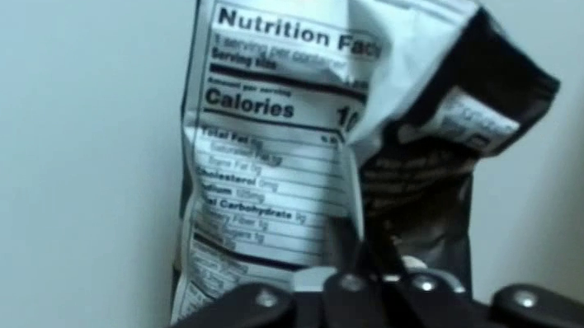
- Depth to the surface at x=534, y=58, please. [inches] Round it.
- 8 inches
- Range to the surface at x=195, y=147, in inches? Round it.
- 6 inches
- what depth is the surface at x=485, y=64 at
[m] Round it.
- 0.14 metres
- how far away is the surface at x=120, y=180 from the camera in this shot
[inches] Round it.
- 8 inches
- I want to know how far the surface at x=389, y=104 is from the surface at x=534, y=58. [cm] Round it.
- 10 centimetres
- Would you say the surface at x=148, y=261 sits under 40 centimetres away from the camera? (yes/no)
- Yes
